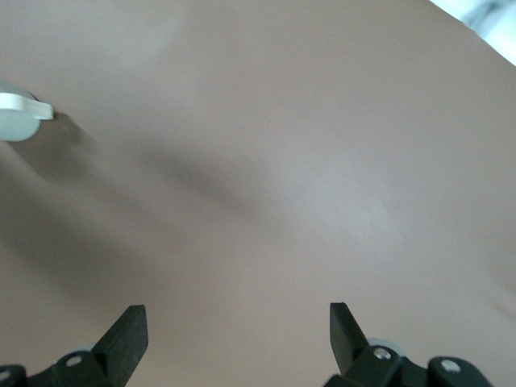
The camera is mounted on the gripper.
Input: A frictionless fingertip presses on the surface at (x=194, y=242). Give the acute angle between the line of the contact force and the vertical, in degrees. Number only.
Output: 0
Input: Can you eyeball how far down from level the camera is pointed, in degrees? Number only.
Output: 85
